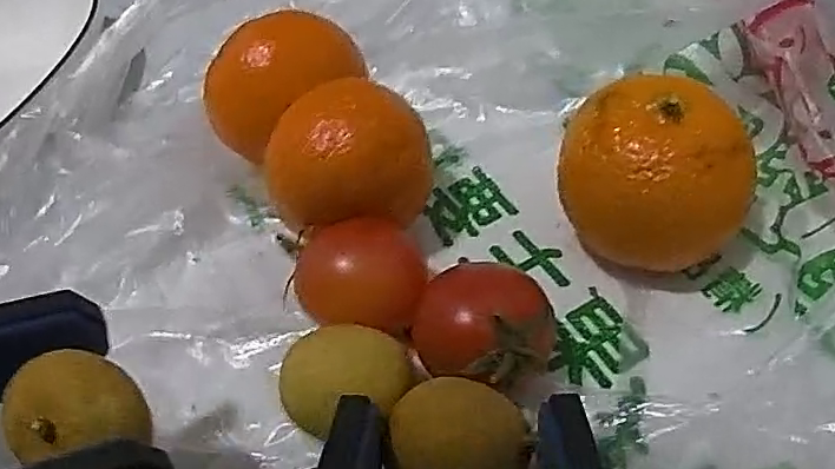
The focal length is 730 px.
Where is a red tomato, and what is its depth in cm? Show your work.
Position in the image: (482, 323)
Edge pixels: (418, 310), (556, 337)
Span in the image = √((556 − 418)² + (337 − 310)²) = 141 px
Actual span ≈ 2.7 cm
Distance = focal length × actual span ÷ span in the image = 730 × 2.7 ÷ 141 = 14.0 cm
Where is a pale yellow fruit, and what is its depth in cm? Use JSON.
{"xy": [339, 359], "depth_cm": 13.0}
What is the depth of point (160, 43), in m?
0.187
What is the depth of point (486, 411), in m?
0.118
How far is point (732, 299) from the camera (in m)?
0.155
